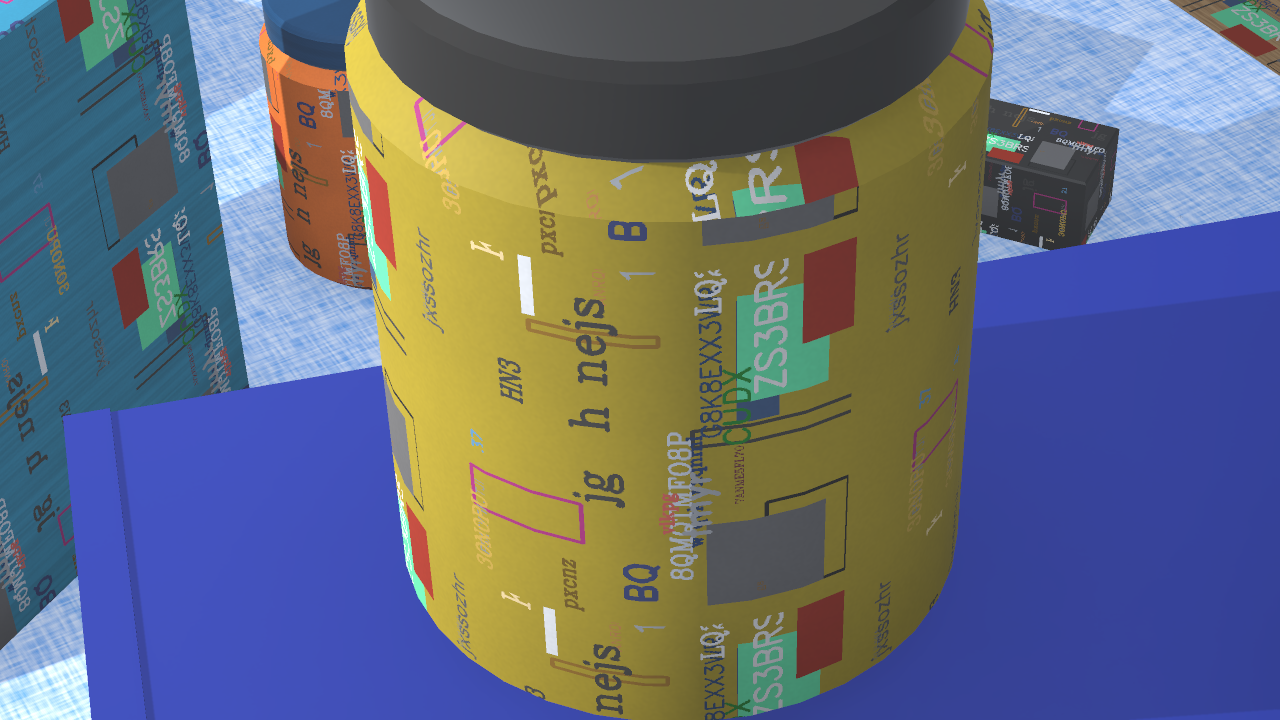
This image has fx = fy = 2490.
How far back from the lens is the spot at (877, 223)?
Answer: 32.0 centimeters
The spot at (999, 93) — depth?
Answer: 105.9 centimeters
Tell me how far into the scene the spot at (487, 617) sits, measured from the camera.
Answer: 36.8 centimeters
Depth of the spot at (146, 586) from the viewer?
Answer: 40.1 centimeters
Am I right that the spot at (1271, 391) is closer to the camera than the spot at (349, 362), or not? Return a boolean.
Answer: True
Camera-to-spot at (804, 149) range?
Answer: 31.2 centimeters
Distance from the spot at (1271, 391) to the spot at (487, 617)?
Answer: 15.0 centimeters
